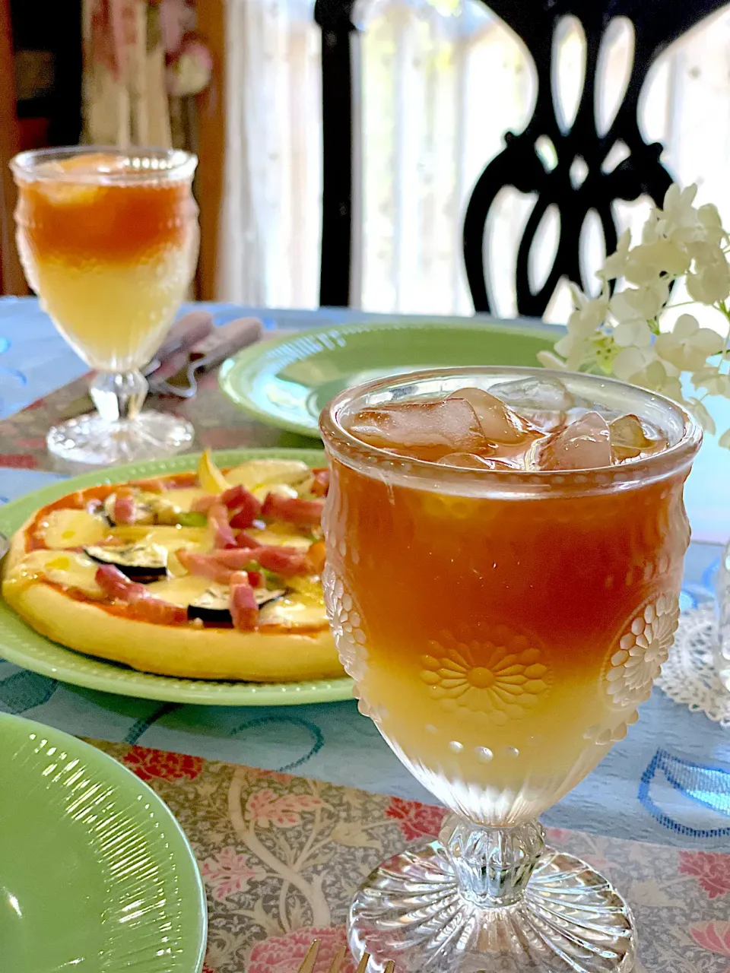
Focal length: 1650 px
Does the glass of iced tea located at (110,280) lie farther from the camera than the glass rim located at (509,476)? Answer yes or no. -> Yes.
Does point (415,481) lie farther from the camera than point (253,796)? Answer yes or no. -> No.
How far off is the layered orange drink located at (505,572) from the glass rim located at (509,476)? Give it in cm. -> 2.4 cm.
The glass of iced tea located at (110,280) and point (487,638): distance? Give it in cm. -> 31.8 cm.
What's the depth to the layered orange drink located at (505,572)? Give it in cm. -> 38.6 cm.
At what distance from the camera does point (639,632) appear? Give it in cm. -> 40.0 cm.
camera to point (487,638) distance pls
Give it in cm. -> 39.0 cm.
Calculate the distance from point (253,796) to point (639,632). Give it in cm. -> 11.8 cm.
